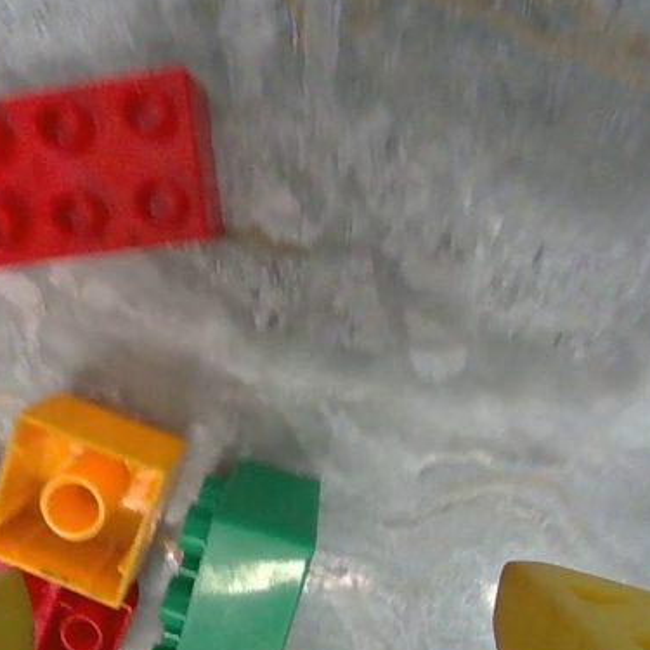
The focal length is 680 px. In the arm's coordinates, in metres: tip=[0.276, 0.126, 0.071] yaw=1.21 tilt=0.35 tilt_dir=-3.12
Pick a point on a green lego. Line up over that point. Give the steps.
Green lego: at (248, 534)
Going straight down, the gripper lands at: (284, 526)
Gap right in the image ≈ -0.006 m
Gap up in the image ≈ -0.001 m
Image right, in the arm's axes = (cos(yaw), sin(yaw)) = (cos(1.21), sin(1.21)) = (0.353, 0.936)
Image up, in the arm's axes = (-sin(yaw), cos(yaw)) = (-0.936, 0.353)
Move = gap right * image right + gap up * image up = -0.006 * (0.353, 0.936) + (-0.001) * (-0.936, 0.353) = (-0.001, -0.006) m
Target = tip + move = (0.276, 0.126) + (-0.001, -0.006) = (0.275, 0.120) m
Length of the move = sqrt((-0.001)^2 + (-0.006)^2) = 0.006 m
Lined up already (within 0.02 m)? 0.006 < 0.02, so yes
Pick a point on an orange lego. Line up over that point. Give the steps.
Orange lego: at (84, 477)
Going straight down, the gripper lands at: (284, 526)
Gap right in the image ≈ -0.040 m
Gap up in the image ≈ 0.005 m
Image right, in the arm's axes = (cos(yaw), sin(yaw)) = (cos(1.21), sin(1.21)) = (0.353, 0.936)
Image up, in the arm's axes = (-sin(yaw), cos(yaw)) = (-0.936, 0.353)
Move = gap right * image right + gap up * image up = -0.040 * (0.353, 0.936) + 0.005 * (-0.936, 0.353) = (-0.019, -0.036) m
Target = tip + move = (0.276, 0.126) + (-0.019, -0.036) = (0.257, 0.090) m
Length of the move = sqrt((-0.019)^2 + (-0.036)^2) = 0.041 m
Lined up already (within 0.02 m)? 0.041 >= 0.02, so no
